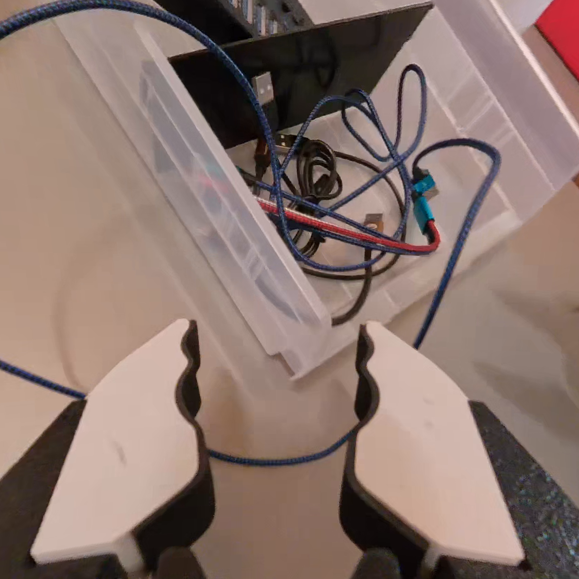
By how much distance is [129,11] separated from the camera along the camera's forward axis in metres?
0.16

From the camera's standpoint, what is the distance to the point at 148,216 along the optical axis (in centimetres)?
24.3

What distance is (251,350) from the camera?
0.766 ft

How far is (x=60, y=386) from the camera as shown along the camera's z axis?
0.18 m

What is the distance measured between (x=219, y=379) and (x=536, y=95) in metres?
0.25

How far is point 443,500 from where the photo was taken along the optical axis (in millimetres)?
63

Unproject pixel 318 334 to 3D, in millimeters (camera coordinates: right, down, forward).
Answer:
(11, 20, 152)

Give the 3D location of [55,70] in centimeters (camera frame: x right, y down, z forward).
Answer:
(-14.4, -12.8, 25.8)

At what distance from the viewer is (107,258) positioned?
0.22 meters

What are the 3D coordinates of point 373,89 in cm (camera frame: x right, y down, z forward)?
(6.4, -14.7, 33.0)

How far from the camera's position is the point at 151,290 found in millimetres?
226

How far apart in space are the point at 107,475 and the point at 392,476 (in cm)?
5.4

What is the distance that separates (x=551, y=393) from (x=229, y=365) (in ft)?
0.87

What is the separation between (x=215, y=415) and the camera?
0.21 meters

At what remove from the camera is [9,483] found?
0.06 meters
